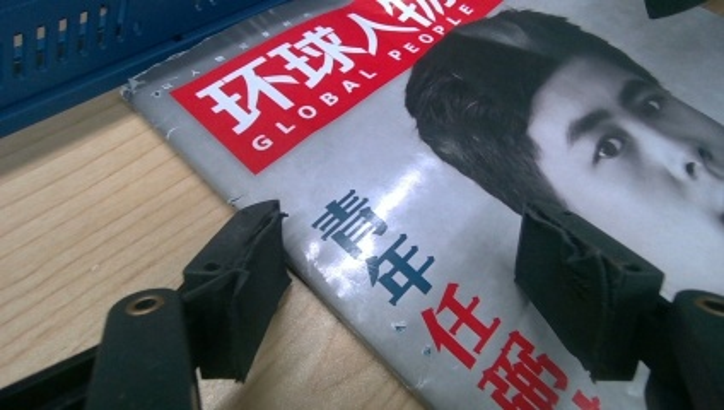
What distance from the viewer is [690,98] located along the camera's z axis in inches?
5.87

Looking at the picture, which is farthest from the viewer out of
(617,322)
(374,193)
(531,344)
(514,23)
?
(514,23)

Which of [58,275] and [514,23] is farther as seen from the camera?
[514,23]

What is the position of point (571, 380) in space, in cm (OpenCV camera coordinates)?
(4.9, 4.1, 8.7)

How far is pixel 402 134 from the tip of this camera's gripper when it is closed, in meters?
0.037

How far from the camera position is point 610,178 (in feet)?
0.416

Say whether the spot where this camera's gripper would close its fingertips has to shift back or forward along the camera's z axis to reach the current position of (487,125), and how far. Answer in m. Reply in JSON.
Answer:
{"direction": "forward", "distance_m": 0.021}

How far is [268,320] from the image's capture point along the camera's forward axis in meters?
0.082

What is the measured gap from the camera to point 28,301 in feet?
0.325

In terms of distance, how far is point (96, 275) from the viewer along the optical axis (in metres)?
0.103

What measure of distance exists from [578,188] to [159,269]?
13.3cm

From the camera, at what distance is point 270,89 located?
0.136 m

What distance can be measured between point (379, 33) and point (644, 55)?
0.381ft

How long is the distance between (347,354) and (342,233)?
0.033m

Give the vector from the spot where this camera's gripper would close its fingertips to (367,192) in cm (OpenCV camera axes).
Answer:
(-0.8, -1.2, 0.4)

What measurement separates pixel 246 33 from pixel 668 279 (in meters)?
0.165

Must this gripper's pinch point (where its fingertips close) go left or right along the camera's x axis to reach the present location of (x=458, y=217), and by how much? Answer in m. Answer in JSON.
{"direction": "right", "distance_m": 0.020}

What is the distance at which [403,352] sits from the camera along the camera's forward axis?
9.6 cm

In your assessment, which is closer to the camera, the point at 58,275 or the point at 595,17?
the point at 58,275

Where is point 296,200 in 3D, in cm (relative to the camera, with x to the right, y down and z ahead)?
(-2.0, -0.1, 11.4)

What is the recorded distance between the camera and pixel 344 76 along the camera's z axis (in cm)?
14.2

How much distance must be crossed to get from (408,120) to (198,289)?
0.095m

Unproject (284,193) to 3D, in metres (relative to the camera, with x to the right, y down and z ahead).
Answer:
(-0.024, -0.004, 0.115)

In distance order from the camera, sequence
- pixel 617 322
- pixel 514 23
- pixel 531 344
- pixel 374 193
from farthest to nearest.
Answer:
pixel 514 23 → pixel 374 193 → pixel 531 344 → pixel 617 322

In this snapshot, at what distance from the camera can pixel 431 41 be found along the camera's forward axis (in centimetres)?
15.6

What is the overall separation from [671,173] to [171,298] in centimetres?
15.9
